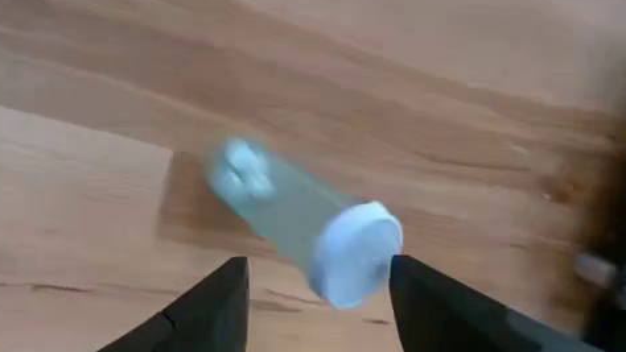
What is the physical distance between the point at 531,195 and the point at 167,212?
0.152 m

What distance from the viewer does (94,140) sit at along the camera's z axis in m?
0.137

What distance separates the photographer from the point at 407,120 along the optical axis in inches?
6.55

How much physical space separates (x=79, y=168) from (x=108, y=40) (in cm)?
4.2

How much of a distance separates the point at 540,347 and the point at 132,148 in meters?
0.127

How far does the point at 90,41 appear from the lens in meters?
0.131

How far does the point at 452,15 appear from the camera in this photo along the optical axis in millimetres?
163

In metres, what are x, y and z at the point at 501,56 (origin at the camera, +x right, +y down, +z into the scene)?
(0.072, -0.046, 0.172)

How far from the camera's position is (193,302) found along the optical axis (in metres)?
0.075

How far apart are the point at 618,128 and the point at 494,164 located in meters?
0.061

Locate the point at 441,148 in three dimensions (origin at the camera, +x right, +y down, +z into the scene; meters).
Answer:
(0.050, -0.011, 0.173)

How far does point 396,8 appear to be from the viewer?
0.514ft

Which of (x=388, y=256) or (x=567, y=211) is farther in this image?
(x=567, y=211)

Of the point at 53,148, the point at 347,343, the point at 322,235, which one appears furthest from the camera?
the point at 347,343

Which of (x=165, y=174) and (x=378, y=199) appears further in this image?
(x=378, y=199)

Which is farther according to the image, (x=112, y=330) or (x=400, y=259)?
(x=112, y=330)

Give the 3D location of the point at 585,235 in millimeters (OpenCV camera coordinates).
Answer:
(125, 28, 202)

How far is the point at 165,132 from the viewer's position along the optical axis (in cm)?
14.3

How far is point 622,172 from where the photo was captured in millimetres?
199

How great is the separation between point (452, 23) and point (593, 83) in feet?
0.234

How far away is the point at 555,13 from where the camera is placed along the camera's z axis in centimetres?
17.5

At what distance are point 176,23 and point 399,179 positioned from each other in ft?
0.324

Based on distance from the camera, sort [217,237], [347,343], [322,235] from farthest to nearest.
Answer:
[347,343] > [217,237] > [322,235]
